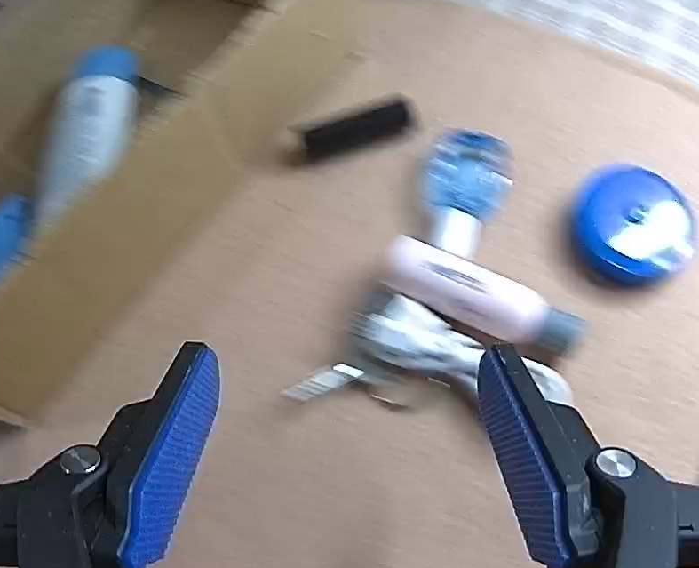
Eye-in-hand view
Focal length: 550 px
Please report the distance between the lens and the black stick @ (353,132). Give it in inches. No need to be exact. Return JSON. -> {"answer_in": 9}
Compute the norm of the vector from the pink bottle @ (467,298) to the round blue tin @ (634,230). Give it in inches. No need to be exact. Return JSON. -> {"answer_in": 3}
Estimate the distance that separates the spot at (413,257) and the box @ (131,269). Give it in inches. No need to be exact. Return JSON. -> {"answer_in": 4}
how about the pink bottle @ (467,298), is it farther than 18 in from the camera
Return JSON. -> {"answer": false}
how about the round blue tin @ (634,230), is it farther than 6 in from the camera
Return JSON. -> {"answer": true}
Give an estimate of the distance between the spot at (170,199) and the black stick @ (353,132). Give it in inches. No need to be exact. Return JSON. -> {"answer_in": 3}
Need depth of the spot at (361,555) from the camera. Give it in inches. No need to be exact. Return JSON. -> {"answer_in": 7}
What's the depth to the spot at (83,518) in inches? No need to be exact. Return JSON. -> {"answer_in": 3}
